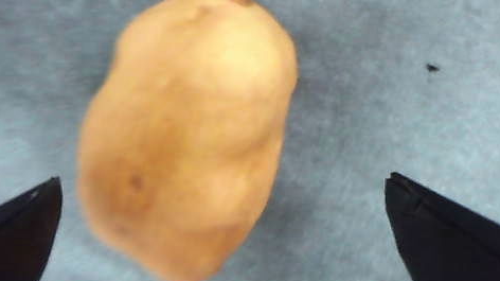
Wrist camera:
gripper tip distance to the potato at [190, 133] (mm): 19
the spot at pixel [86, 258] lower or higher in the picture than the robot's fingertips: lower
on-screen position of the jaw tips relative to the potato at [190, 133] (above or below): below
